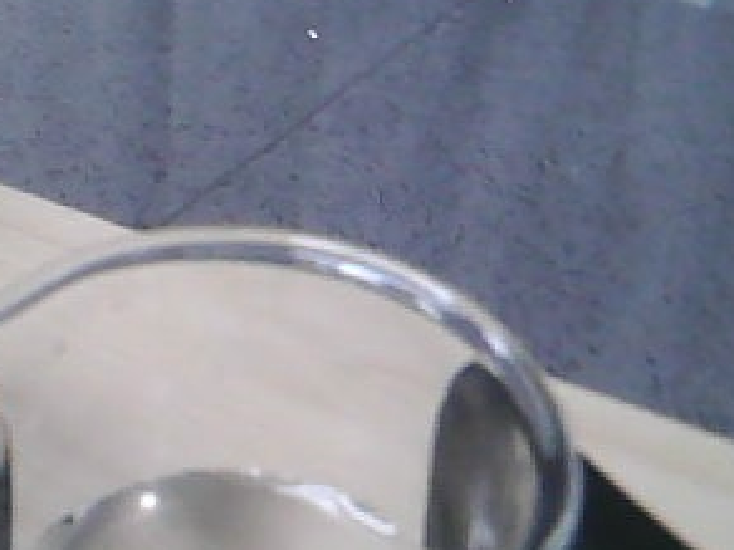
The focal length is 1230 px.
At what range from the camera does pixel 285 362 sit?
0.113 m

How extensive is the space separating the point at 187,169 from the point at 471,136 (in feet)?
0.329

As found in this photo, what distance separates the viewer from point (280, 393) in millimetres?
114

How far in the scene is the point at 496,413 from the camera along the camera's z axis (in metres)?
0.105

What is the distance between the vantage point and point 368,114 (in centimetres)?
43.3

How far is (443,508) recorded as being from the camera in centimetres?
11.1

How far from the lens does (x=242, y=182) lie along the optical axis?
38.2 cm

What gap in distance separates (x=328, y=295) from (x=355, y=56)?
14.85 inches

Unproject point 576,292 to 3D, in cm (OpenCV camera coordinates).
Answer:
(5.6, 0.4, 34.5)

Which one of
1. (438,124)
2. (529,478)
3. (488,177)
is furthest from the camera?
(438,124)

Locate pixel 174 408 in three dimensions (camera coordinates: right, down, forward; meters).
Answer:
(-0.018, 0.012, 0.115)

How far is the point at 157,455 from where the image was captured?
117 millimetres

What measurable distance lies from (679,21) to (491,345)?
462mm

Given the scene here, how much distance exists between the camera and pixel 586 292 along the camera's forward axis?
34.6 cm

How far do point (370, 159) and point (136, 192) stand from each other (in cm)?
7.9

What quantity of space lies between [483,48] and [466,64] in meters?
0.018

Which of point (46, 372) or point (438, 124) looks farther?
point (438, 124)

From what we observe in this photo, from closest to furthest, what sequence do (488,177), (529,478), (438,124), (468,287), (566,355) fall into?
(529,478) → (566,355) → (468,287) → (488,177) → (438,124)

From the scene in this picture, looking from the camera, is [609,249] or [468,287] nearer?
[468,287]

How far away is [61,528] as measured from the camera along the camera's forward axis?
0.375ft

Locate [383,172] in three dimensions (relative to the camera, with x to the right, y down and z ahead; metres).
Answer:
(0.005, -0.033, 0.396)

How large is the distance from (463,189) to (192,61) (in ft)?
0.427

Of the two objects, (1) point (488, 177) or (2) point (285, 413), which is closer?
(2) point (285, 413)
